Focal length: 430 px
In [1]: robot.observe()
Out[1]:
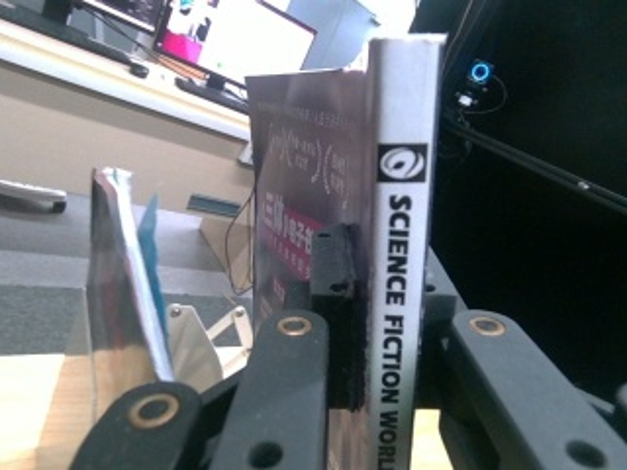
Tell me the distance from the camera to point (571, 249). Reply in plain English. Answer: Measured from the camera, point (571, 249) is 123 centimetres away.
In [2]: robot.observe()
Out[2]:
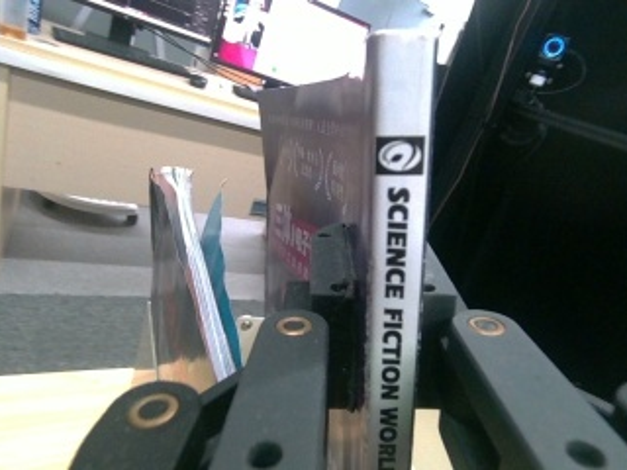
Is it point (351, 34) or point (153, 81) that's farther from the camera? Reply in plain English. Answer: Seen from the camera, of point (351, 34) and point (153, 81) the further one is point (351, 34).
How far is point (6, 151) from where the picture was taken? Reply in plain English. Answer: The estimated depth of point (6, 151) from the camera is 124 centimetres.
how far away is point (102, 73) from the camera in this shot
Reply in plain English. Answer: As far as I can tell, point (102, 73) is 122 centimetres from the camera.
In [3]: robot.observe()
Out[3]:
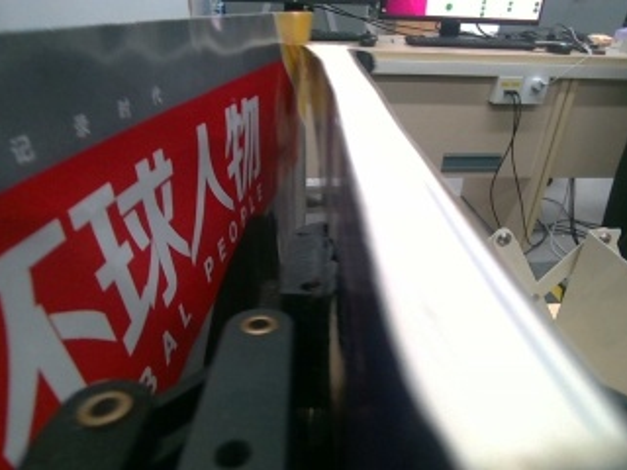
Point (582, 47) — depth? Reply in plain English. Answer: The z-distance from the camera to point (582, 47) is 147 centimetres.
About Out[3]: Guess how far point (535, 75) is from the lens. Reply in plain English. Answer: Relative to the camera, point (535, 75) sits at a depth of 136 centimetres.
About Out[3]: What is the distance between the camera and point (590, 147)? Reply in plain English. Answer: The depth of point (590, 147) is 151 centimetres.
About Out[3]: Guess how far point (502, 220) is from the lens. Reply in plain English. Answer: As far as I can tell, point (502, 220) is 166 centimetres from the camera.
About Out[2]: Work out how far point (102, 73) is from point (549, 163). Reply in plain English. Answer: Point (102, 73) and point (549, 163) are 143 centimetres apart.
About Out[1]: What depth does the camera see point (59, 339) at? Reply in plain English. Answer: The camera is separated from point (59, 339) by 130 centimetres.
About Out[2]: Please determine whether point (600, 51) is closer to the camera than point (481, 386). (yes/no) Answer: no
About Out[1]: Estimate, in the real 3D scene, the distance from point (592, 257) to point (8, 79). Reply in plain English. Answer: The distance from point (592, 257) to point (8, 79) is 170 centimetres.
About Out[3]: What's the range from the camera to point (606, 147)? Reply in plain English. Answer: The depth at point (606, 147) is 152 centimetres.
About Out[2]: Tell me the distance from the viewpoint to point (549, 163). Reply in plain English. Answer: Point (549, 163) has a depth from the camera of 140 centimetres.
